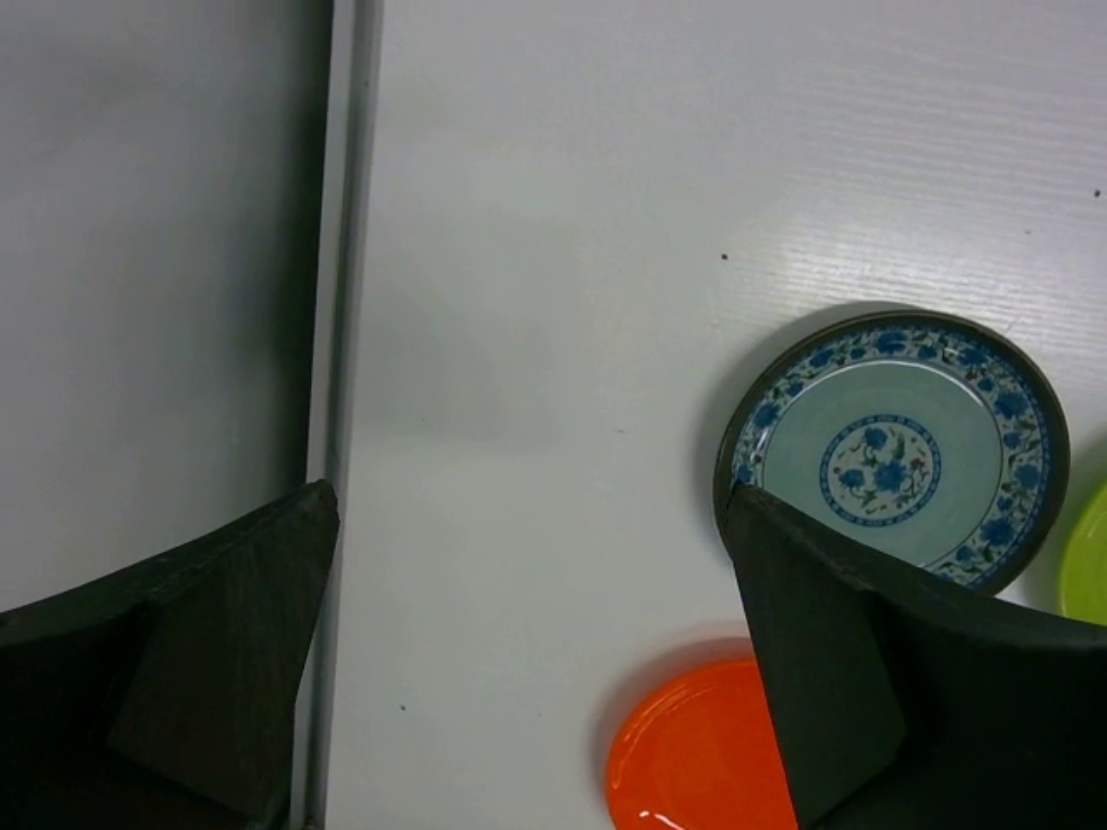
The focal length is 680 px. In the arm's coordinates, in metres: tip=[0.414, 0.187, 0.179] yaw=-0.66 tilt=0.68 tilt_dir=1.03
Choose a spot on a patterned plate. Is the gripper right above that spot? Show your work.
Patterned plate: pixel (905, 427)
Where the gripper would land: (576, 388)
Offset right in the image ≈ 0.147 m
Offset up in the image ≈ -0.016 m
Image right, in the arm's axes = (cos(yaw), sin(yaw)) = (cos(-0.66), sin(-0.66)) = (0.790, -0.613)
Image up, in the arm's axes = (-sin(yaw), cos(yaw)) = (0.613, 0.790)
Move = offset right * image right + offset up * image up = 0.147 * (0.790, -0.613) + (-0.016) * (0.613, 0.790) = (0.106, -0.103) m
Target = tip + move = (0.414, 0.187) + (0.106, -0.103) = (0.520, 0.084) m
Length of the move = sqrt(0.106^2 + (-0.103)^2) = 0.148 m
Lined up (within 0.02 m)? 0.148 >= 0.02, so no
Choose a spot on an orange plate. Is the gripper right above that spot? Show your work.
Orange plate: pixel (694, 761)
Where the gripper would land: (576, 388)
Offset right in the image ≈ 0.062 m
Offset up in the image ≈ -0.197 m
Image right, in the arm's axes = (cos(yaw), sin(yaw)) = (cos(-0.66), sin(-0.66)) = (0.790, -0.613)
Image up, in the arm's axes = (-sin(yaw), cos(yaw)) = (0.613, 0.790)
Move = offset right * image right + offset up * image up = 0.062 * (0.790, -0.613) + (-0.197) * (0.613, 0.790) = (-0.072, -0.194) m
Target = tip + move = (0.414, 0.187) + (-0.072, -0.194) = (0.342, -0.007) m
Length of the move = sqrt((-0.072)^2 + (-0.194)^2) = 0.207 m
Lined up (within 0.02 m)? 0.207 >= 0.02, so no
